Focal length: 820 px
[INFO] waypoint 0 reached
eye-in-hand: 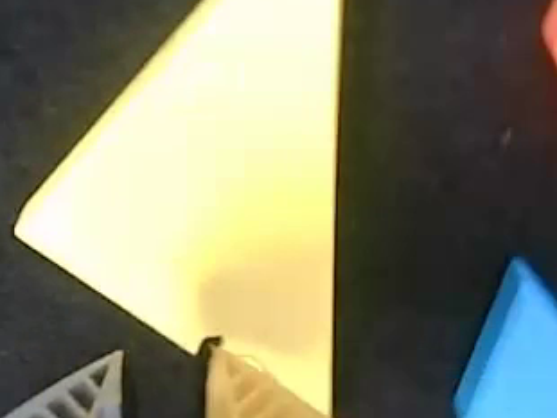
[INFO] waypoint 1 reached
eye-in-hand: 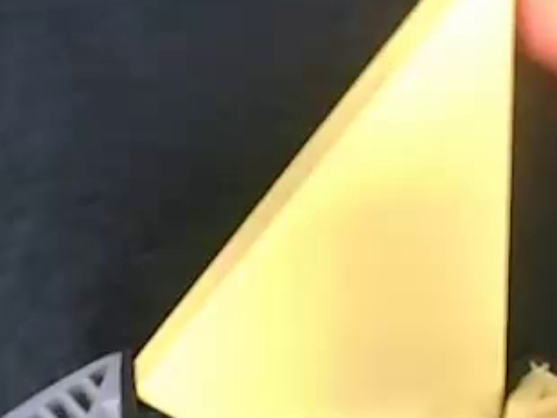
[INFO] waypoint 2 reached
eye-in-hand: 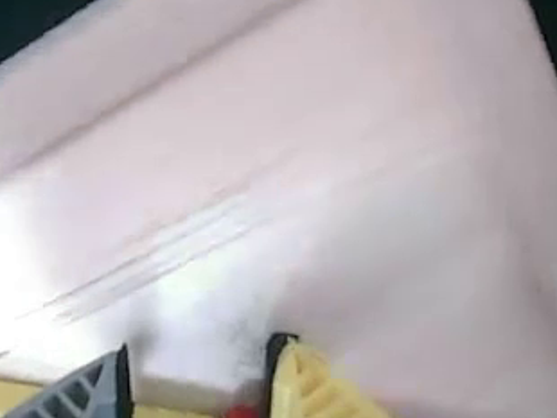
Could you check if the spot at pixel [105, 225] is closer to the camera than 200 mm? Yes
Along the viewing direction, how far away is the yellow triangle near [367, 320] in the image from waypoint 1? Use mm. 106 mm
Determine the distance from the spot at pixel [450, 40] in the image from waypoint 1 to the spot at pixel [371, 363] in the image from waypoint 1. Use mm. 42 mm
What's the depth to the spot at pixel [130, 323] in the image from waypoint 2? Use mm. 119 mm
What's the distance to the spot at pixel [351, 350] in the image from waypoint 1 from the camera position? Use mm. 108 mm
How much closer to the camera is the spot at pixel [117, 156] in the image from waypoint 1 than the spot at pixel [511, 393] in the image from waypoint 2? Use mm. 42 mm
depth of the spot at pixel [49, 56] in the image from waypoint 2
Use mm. 93 mm
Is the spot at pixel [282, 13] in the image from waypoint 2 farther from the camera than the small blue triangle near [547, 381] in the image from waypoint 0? No
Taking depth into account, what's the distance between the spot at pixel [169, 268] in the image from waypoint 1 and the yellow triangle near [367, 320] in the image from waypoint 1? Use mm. 26 mm
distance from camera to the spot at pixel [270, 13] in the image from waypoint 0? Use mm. 109 mm
